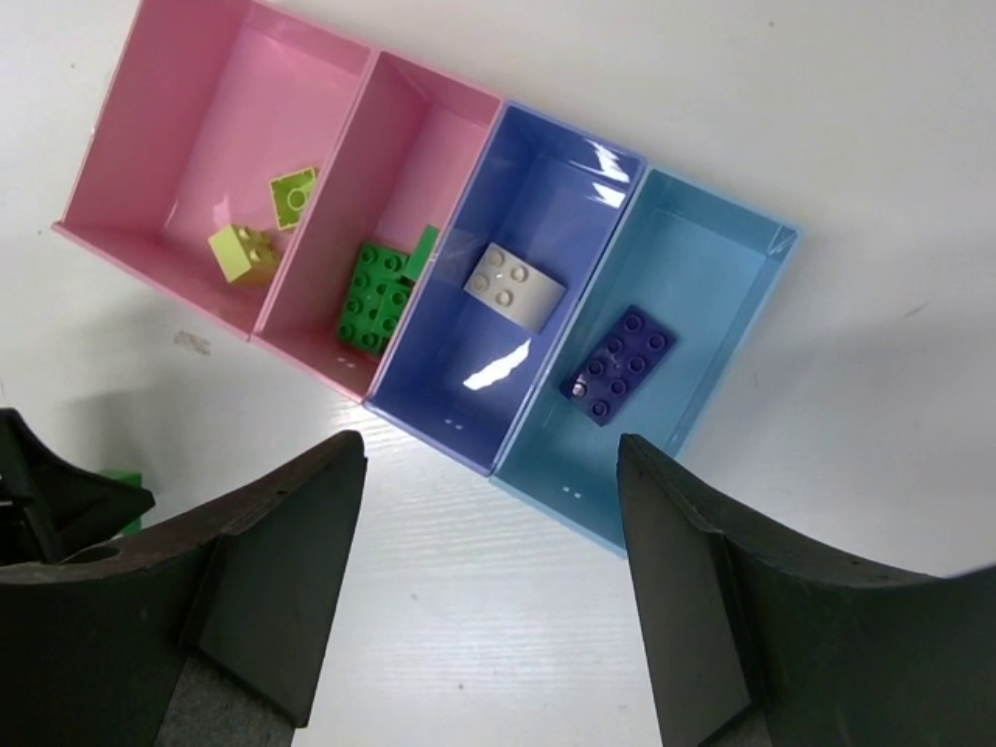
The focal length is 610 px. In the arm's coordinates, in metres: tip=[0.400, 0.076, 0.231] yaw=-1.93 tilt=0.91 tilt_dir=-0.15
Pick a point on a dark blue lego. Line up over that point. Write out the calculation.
Dark blue lego: pixel (634, 346)
Going straight down, the gripper lands at: (596, 406)
Offset right in the picture ≈ 0.021 m
Offset up in the picture ≈ 0.033 m
Picture right, in the arm's axes = (cos(yaw), sin(yaw)) = (cos(-1.93), sin(-1.93)) = (-0.352, -0.936)
Picture up, in the arm's axes = (-sin(yaw), cos(yaw)) = (0.936, -0.352)
Move = offset right * picture right + offset up * picture up = 0.021 * (-0.352, -0.936) + 0.033 * (0.936, -0.352) = (0.023, -0.031) m
Target = tip + move = (0.400, 0.076) + (0.023, -0.031) = (0.423, 0.045) m
Length of the move = sqrt(0.023^2 + (-0.031)^2) = 0.039 m
Lined up to begin with (within 0.02 m)? 0.039 >= 0.02, so no
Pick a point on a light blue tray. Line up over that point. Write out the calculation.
Light blue tray: pixel (693, 257)
Going straight down, the gripper lands at: (596, 406)
Offset right in the picture ≈ 0.053 m
Offset up in the picture ≈ 0.083 m
Picture right, in the arm's axes = (cos(yaw), sin(yaw)) = (cos(-1.93), sin(-1.93)) = (-0.352, -0.936)
Picture up, in the arm's axes = (-sin(yaw), cos(yaw)) = (0.936, -0.352)
Move = offset right * picture right + offset up * picture up = 0.053 * (-0.352, -0.936) + 0.083 * (0.936, -0.352) = (0.059, -0.079) m
Target = tip + move = (0.400, 0.076) + (0.059, -0.079) = (0.459, -0.003) m
Length of the move = sqrt(0.059^2 + (-0.079)^2) = 0.099 m
Lined up to begin with (within 0.02 m)? 0.099 >= 0.02, so no
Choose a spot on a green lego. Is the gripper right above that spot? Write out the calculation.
Green lego: pixel (291, 187)
Going straight down, the gripper lands at: (596, 406)
Offset right in the picture ≈ -0.189 m
Offset up in the picture ≈ 0.136 m
Picture right, in the arm's axes = (cos(yaw), sin(yaw)) = (cos(-1.93), sin(-1.93)) = (-0.352, -0.936)
Picture up, in the arm's axes = (-sin(yaw), cos(yaw)) = (0.936, -0.352)
Move = offset right * picture right + offset up * picture up = -0.189 * (-0.352, -0.936) + 0.136 * (0.936, -0.352) = (0.194, 0.129) m
Target = tip + move = (0.400, 0.076) + (0.194, 0.129) = (0.594, 0.205) m
Length of the move = sqrt(0.194^2 + 0.129^2) = 0.233 m
Lined up (within 0.02 m)? 0.233 >= 0.02, so no
